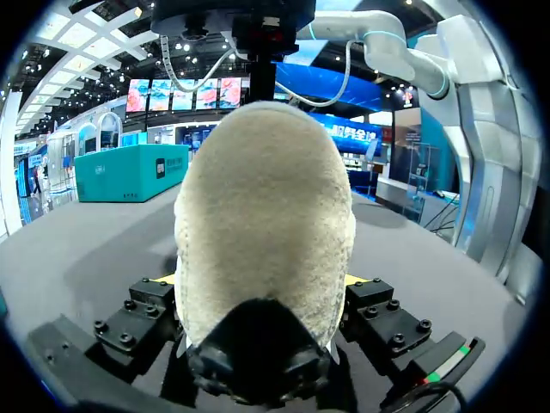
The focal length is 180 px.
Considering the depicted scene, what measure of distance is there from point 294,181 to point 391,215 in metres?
0.387

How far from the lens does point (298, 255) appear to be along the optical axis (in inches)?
2.46

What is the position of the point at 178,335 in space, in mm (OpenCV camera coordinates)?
(-50, 71, 71)

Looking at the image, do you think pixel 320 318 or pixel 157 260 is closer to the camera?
pixel 320 318

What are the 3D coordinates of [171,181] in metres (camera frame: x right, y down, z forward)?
(-0.316, -0.077, 0.522)

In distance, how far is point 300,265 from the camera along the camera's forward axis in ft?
0.204

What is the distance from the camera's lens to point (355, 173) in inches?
93.68

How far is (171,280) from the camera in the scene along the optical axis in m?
0.091

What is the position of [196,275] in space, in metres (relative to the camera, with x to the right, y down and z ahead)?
(-0.027, 0.026, 0.060)

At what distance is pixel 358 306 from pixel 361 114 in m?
3.437

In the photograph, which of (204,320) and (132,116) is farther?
(132,116)

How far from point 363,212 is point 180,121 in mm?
5479

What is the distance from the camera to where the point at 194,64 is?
12.104ft

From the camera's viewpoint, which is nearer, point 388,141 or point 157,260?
point 157,260

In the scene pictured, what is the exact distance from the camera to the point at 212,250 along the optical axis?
6.1 centimetres

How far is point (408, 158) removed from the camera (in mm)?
3189

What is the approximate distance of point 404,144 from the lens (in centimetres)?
326.4

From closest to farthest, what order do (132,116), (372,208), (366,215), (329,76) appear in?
(366,215), (372,208), (329,76), (132,116)

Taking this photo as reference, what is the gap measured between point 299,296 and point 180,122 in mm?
5601

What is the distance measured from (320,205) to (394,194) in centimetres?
406.3

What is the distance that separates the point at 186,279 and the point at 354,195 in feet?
1.767

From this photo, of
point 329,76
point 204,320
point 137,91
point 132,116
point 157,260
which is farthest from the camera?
point 132,116

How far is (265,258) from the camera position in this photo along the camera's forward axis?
0.061 metres
